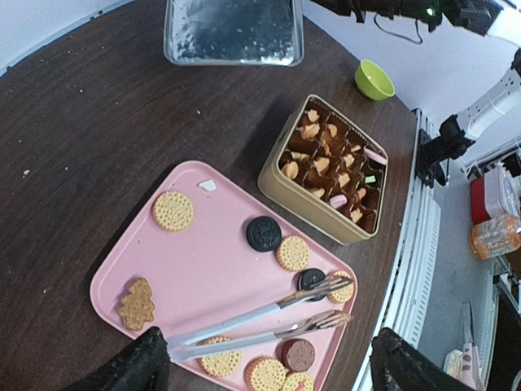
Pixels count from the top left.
### Give the vector from the gripper fingertips to the lid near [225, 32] in inches, in the camera frame with x right, y down, z forward.
[-2.1, -10.5, 7.9]

### Report x, y, z in inches for the round cookie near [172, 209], relative to the camera, with axes x right, y down, z forward.
[-4.2, 0.3, 11.8]

